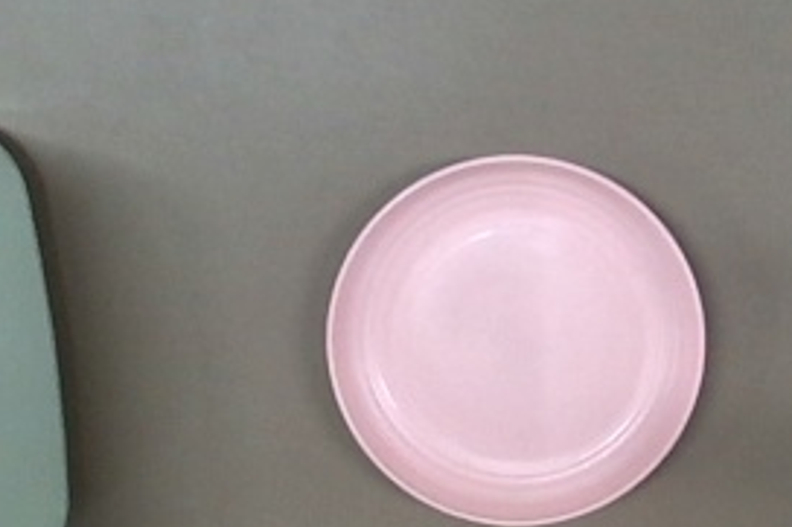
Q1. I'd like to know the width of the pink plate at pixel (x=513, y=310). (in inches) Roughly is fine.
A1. About 8 inches, judging by the image.

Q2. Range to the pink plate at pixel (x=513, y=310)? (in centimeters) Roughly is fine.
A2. Maybe 61 centimeters.

